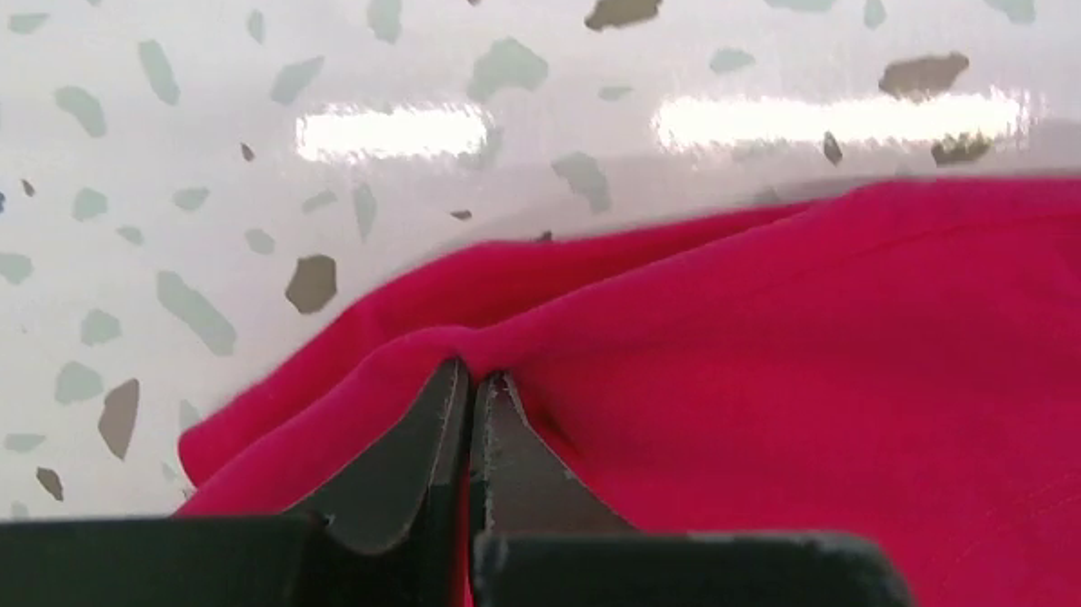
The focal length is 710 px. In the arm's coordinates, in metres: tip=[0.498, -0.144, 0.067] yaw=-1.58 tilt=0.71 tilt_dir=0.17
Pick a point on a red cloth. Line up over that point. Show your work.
Red cloth: at (792, 345)
Spot straight below the gripper: (508, 326)
Gap right in the picture ≈ 0.075 m
Gap up in the picture ≈ -0.003 m
Picture right, in the arm's axes = (cos(yaw), sin(yaw)) = (cos(-1.58), sin(-1.58)) = (-0.009, -1.000)
Picture up, in the arm's axes = (-sin(yaw), cos(yaw)) = (1.000, -0.009)
Move = gap right · picture right + gap up · picture up = 0.075 · (-0.009, -1.000) + (-0.003) · (1.000, -0.009) = (-0.004, -0.075) m
Goal = tip + move = (0.498, -0.144) + (-0.004, -0.075) = (0.494, -0.219) m
Length of the move = √((-0.004)² + (-0.075)²) = 0.075 m
Lined up to begin with (within 0.02 m)? 0.075 ≥ 0.02, so no
